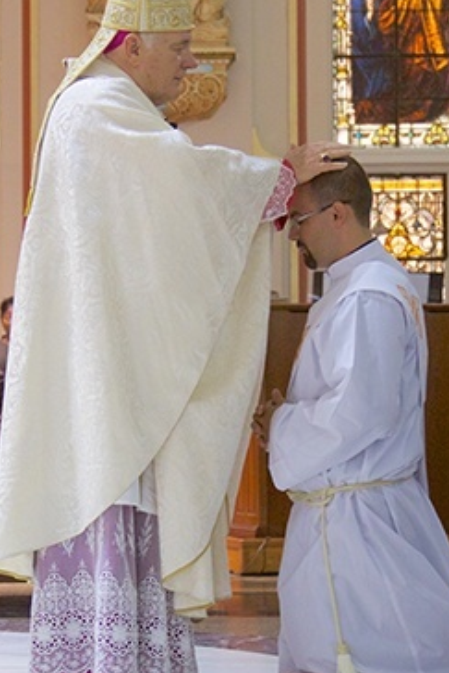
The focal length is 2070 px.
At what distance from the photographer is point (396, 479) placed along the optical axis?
203 inches

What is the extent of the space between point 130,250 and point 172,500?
620mm

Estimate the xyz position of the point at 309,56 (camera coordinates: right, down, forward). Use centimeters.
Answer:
(57, -188, 1390)

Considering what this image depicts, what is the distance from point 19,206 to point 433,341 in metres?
4.51

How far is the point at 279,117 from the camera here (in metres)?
13.7

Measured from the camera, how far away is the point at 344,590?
503cm

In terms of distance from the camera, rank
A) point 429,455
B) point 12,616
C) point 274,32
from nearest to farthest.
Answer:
point 12,616, point 429,455, point 274,32

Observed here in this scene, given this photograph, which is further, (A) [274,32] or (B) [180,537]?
(A) [274,32]

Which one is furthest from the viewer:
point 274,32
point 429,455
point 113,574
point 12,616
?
point 274,32

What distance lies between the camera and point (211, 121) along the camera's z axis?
44.2ft

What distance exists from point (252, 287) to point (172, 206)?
310 millimetres

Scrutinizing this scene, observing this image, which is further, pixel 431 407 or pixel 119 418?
pixel 431 407

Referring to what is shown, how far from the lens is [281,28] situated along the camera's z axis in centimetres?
1384

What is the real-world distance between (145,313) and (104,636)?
2.59 ft

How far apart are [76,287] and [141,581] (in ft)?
2.41

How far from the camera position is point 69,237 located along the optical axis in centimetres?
512

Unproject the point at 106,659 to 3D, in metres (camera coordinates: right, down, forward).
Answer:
(-0.28, 0.76, 4.92)

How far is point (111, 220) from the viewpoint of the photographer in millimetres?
5096

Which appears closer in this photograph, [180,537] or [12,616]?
[180,537]

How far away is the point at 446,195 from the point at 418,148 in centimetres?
37

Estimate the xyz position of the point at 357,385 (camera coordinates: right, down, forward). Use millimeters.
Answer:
(323, 119, 5030)

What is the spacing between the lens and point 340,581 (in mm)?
5033

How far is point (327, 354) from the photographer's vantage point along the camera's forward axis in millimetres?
5156
